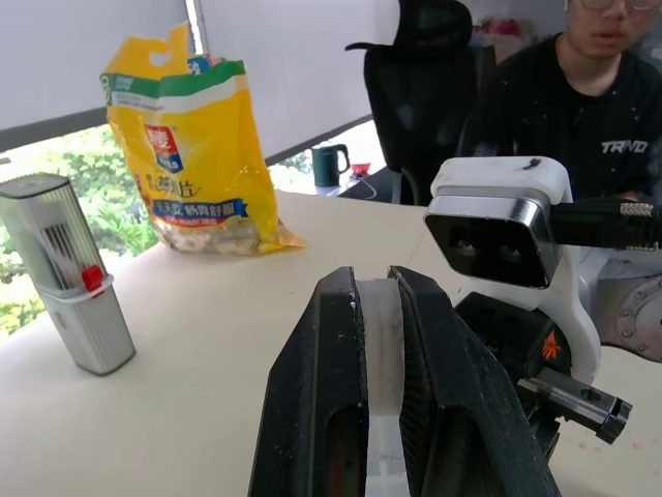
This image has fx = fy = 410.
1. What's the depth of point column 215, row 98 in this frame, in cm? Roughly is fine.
47 centimeters from the camera.
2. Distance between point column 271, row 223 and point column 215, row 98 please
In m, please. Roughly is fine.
Just about 0.18 meters.
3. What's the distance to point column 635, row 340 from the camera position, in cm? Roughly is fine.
21 centimeters, roughly.
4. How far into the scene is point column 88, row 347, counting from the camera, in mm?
The depth is 383 millimeters.
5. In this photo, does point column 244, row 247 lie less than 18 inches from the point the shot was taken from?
No.
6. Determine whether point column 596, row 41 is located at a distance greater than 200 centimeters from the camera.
No.
